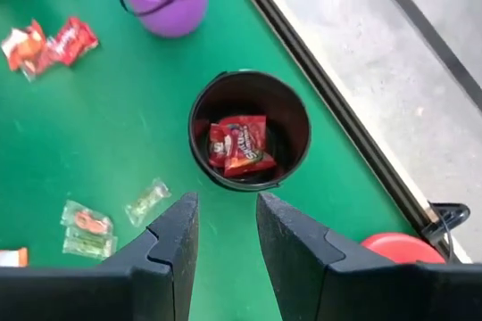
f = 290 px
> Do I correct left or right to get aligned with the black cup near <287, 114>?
Right
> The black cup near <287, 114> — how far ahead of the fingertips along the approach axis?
About 29.3 cm
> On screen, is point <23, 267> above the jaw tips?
No
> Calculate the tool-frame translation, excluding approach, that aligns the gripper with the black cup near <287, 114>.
Right by 9.7 cm, down by 2.7 cm
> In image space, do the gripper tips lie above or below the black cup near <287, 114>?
Below
